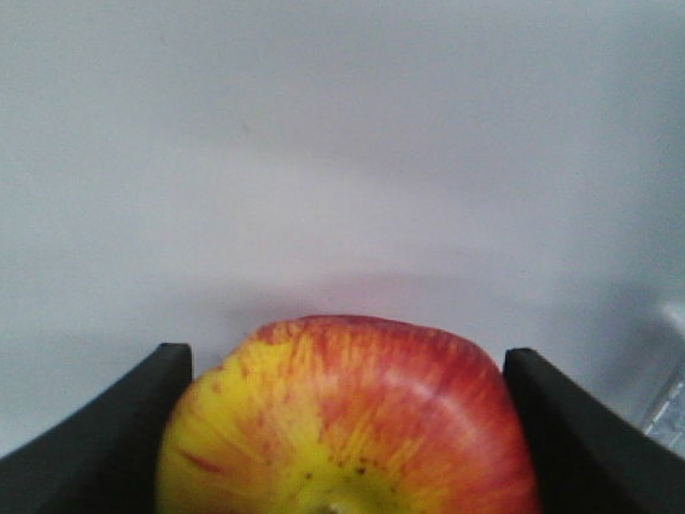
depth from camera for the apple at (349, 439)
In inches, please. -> 3.7 in.
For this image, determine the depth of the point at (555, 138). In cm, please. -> 12.9 cm.
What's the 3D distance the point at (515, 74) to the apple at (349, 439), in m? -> 0.080 m.
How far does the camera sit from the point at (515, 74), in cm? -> 12.2 cm.
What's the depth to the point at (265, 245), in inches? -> 5.6 in.
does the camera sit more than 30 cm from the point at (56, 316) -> No.
